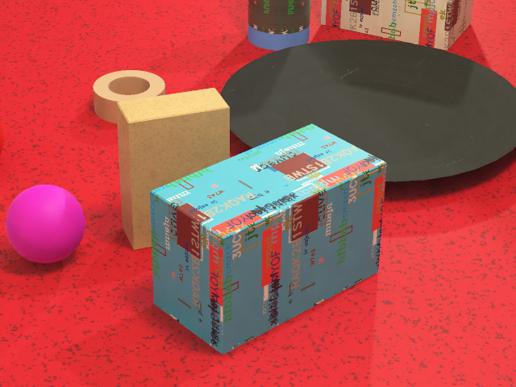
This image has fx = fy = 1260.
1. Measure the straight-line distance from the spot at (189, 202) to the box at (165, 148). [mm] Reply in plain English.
Close to 81 mm.
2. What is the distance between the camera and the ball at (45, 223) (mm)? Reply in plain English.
761 mm, roughly.
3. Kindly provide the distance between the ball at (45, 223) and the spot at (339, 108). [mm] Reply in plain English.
roughly 295 mm
